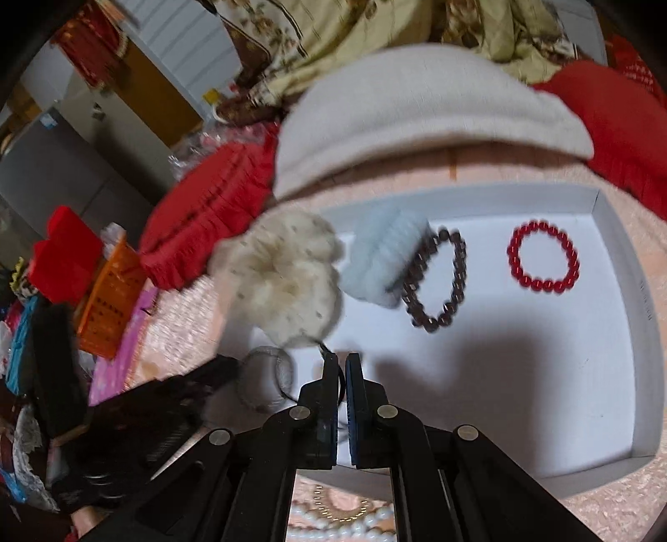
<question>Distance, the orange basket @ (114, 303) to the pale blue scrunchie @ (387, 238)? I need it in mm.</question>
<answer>593 mm.</answer>
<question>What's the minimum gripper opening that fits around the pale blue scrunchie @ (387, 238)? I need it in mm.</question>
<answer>43 mm.</answer>
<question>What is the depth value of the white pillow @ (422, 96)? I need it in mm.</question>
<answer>182 mm.</answer>
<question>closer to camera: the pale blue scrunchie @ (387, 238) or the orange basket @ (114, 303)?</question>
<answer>The pale blue scrunchie.</answer>
